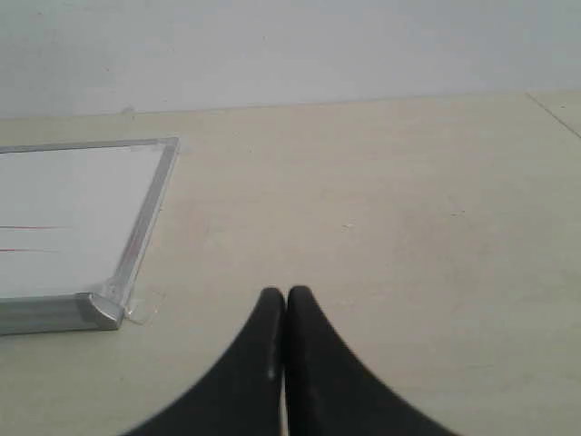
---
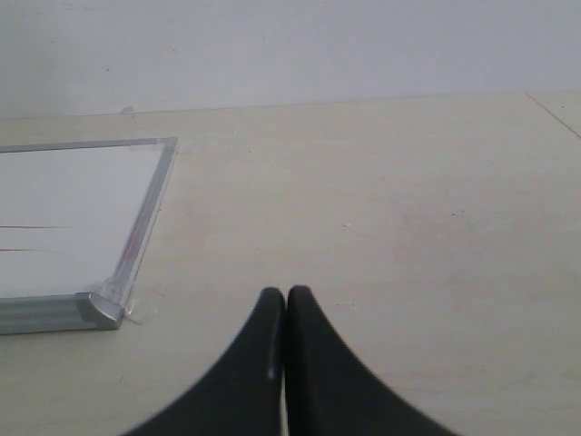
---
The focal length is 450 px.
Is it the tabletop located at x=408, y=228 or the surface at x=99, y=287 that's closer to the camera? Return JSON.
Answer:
{"value": "surface at x=99, y=287"}
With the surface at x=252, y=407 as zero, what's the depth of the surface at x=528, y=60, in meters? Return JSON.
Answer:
{"value_m": 0.57}
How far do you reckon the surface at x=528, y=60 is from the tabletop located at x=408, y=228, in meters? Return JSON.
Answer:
{"value_m": 0.39}
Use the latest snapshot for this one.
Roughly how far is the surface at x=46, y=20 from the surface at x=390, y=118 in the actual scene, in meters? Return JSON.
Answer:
{"value_m": 0.48}
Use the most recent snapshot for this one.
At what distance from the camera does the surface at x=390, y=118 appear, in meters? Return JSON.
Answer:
{"value_m": 0.60}
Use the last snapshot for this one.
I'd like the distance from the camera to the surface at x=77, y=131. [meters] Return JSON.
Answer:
{"value_m": 0.64}
